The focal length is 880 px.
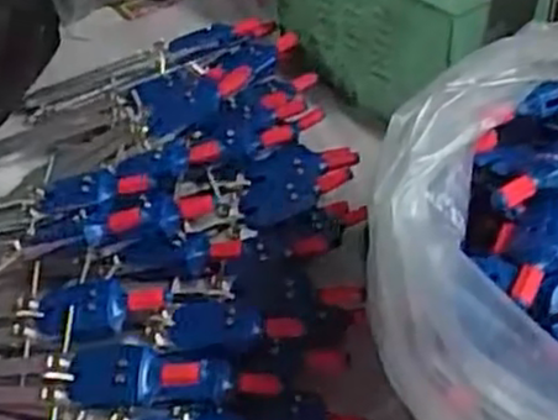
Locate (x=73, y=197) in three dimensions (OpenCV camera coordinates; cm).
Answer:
(-9.8, -0.6, 42.4)

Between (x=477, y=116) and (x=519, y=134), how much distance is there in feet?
0.08

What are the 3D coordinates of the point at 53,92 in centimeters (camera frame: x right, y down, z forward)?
(-13.9, -7.3, 54.2)

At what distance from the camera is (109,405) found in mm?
351

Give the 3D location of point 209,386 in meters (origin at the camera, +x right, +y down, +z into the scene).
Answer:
(-0.028, 0.071, 0.358)

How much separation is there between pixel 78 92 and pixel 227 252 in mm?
192

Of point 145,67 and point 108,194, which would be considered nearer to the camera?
point 108,194

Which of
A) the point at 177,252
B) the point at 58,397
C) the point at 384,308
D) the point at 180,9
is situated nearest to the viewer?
the point at 384,308

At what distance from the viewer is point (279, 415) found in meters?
0.35

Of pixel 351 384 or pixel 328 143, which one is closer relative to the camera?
pixel 351 384

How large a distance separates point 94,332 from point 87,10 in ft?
1.14

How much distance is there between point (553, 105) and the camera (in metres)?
0.34

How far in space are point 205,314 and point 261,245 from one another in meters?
0.05

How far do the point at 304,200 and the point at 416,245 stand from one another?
0.14 m

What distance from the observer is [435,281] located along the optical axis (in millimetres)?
283

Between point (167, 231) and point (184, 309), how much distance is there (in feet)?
0.12

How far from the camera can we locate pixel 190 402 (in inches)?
14.06

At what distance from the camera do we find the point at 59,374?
35.6 cm

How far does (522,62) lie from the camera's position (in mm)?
340

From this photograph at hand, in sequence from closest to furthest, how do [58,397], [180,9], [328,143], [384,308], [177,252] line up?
[384,308] → [58,397] → [177,252] → [328,143] → [180,9]

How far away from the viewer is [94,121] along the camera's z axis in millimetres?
509

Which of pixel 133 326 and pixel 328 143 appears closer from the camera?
pixel 133 326

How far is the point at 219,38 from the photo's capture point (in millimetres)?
540
